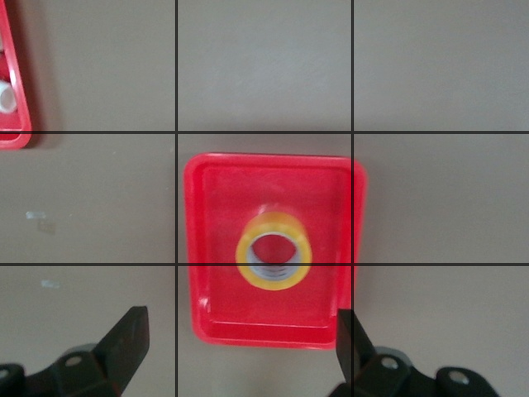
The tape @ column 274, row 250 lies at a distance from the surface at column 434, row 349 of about 35.0 centimeters.
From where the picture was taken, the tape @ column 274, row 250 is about 53.0 centimeters away.
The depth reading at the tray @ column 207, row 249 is 53.1 centimeters.
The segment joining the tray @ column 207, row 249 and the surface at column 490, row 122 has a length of 47.0 centimeters.
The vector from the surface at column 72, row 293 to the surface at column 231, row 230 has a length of 32.2 centimeters.
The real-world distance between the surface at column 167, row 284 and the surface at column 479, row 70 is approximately 58.2 centimeters.
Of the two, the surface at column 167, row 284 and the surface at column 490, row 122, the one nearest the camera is the surface at column 490, row 122.
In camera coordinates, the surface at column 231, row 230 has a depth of 52.2 centimeters.
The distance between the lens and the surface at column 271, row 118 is 46.8 centimeters.
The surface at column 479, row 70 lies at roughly 43.6 centimeters from the camera.
